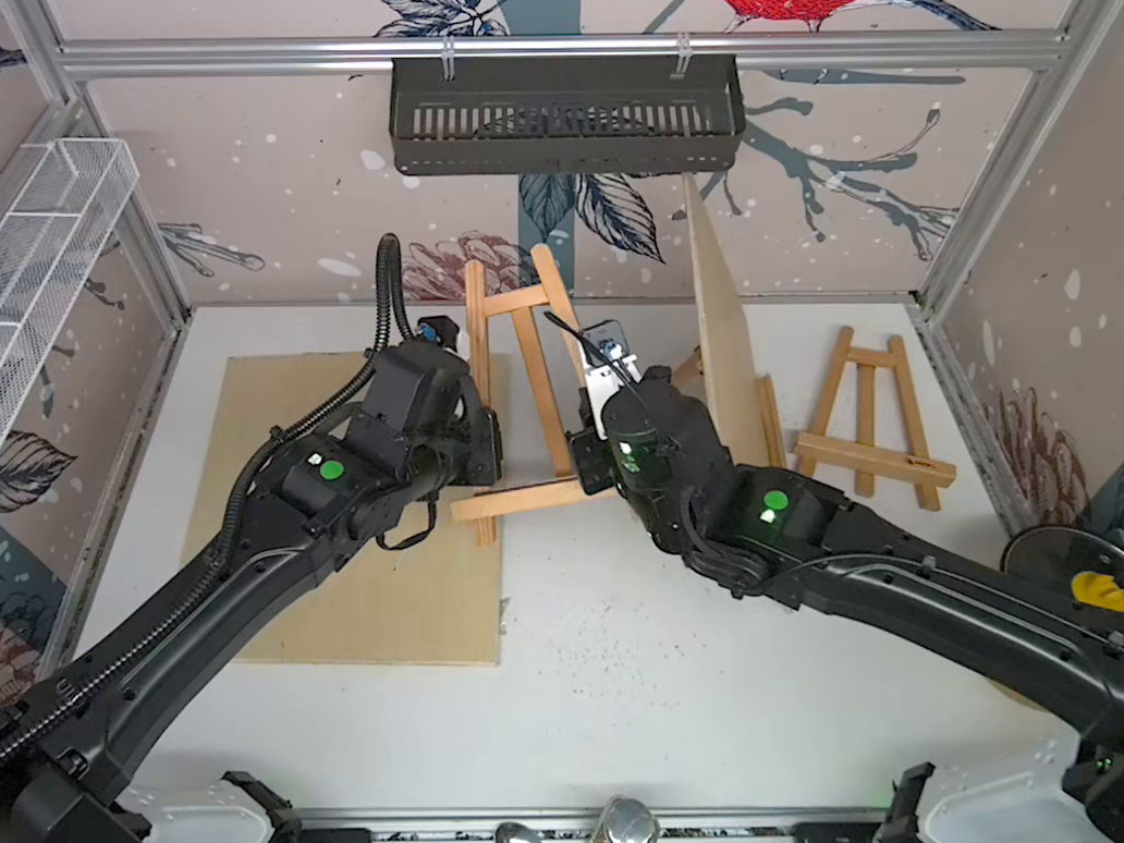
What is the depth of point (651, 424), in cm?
52.3
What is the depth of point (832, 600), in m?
0.493
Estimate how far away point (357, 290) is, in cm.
125.7
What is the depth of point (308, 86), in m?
1.005
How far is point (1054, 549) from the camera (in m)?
0.881
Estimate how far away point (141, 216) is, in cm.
112.6
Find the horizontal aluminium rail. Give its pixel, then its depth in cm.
(683, 58), 91.6 cm
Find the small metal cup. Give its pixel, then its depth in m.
(625, 838), 0.670 m
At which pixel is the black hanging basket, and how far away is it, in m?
(462, 115), 1.078 m
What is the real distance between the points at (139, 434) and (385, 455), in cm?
73.4
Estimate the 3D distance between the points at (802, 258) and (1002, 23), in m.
0.392
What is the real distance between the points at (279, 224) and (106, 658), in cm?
82.9
